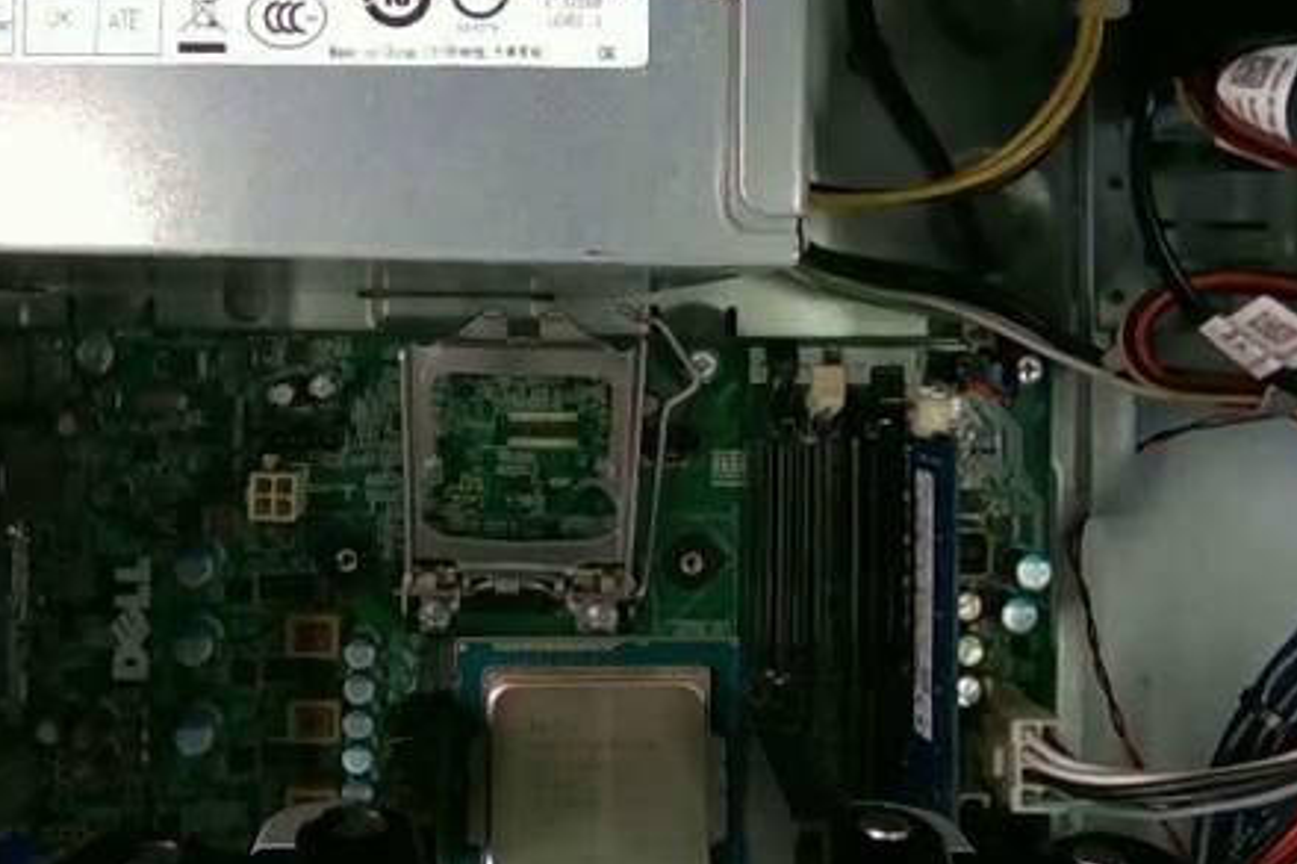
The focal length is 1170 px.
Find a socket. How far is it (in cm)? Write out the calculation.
Position in the image: (523, 458)
Endpoints: (408, 458), (638, 458)
Span in pixels = 638 - 408 = 230 px
Real span: about 5.0 cm
Distance from the camera = focal length * real span / span in pixels = 1170 * 5.0 / 230 = 25.4 cm
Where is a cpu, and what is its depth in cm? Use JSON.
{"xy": [593, 791], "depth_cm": 15.1}
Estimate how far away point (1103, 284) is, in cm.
26.6
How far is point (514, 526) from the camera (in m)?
0.253
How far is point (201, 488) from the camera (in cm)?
25.4
